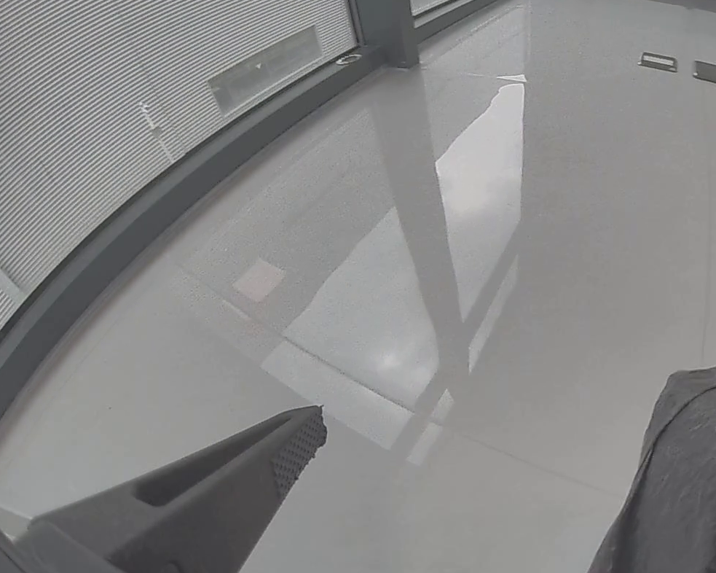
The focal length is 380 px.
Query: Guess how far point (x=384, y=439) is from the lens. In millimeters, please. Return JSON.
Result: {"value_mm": 403}
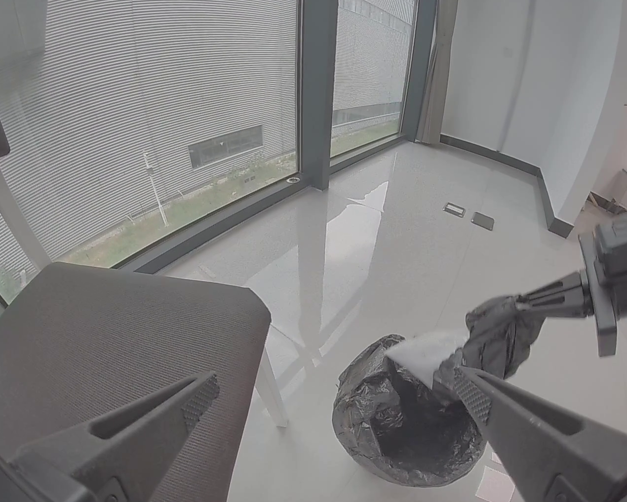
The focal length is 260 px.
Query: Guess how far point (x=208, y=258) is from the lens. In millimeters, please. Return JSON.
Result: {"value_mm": 953}
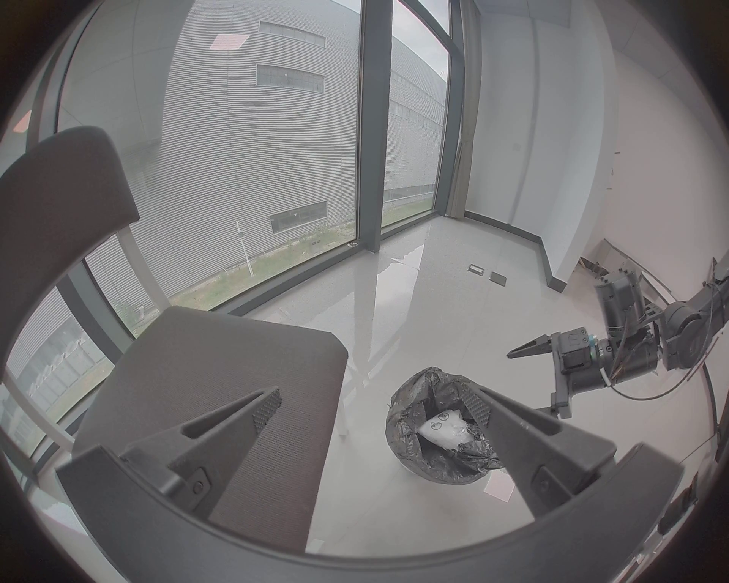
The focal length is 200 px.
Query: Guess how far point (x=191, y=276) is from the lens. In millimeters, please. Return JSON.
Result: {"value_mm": 662}
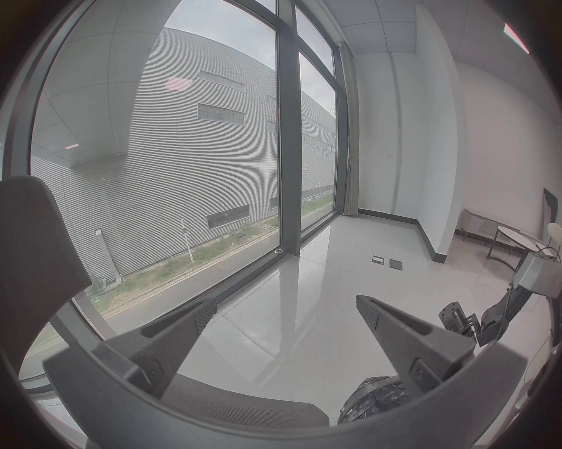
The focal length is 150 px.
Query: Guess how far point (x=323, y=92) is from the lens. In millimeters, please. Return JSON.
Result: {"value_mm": 1550}
